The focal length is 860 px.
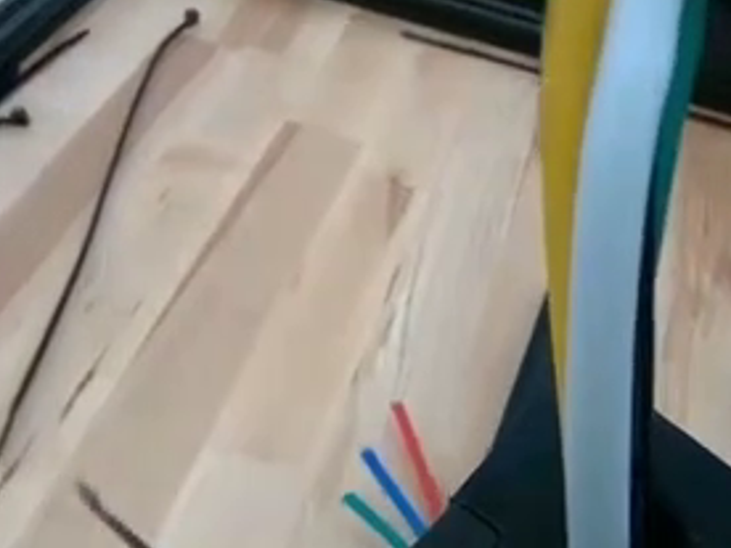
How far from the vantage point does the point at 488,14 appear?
0.514m

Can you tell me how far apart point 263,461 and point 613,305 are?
27.9cm

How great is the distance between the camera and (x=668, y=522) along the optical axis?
71 mm

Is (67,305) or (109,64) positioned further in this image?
(109,64)

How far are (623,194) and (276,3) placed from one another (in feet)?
1.588

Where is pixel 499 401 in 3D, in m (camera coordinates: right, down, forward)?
(0.057, 0.053, 0.355)

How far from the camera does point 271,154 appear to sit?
1.439 feet

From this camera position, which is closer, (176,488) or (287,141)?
(176,488)

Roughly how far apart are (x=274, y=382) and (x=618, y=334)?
29.5 centimetres

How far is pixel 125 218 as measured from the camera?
40.5cm

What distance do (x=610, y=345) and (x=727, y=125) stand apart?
472 mm

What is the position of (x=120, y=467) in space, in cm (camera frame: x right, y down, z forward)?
(-8.6, 7.0, 32.8)

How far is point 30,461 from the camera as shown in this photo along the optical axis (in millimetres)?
327

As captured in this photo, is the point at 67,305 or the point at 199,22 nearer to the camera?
the point at 67,305

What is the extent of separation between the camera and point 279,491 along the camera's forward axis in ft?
1.064

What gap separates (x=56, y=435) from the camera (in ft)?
1.098

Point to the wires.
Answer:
(610, 210)

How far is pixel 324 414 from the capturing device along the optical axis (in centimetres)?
34.6
